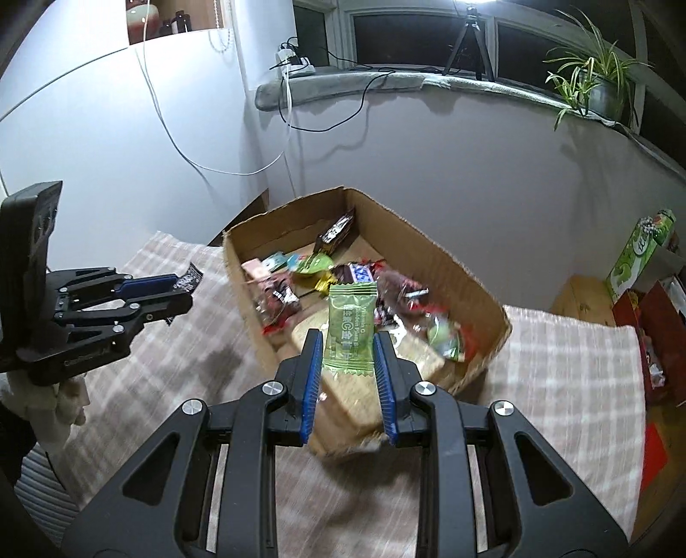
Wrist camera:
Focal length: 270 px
### need distance the green candy packet seen at (348, 353) to the plaid cloth seen at (201, 347)
A) 16 inches B) 8 inches
B) 8 inches

### Give me the depth of the cardboard box seen at (289, 229).
A) 13 inches B) 8 inches C) 5 inches
A) 13 inches

### Is the green candy packet seen at (348, 353) nearer to the camera than the plaid cloth seen at (201, 347), or the other way round?
A) the green candy packet B) the plaid cloth
A) the green candy packet

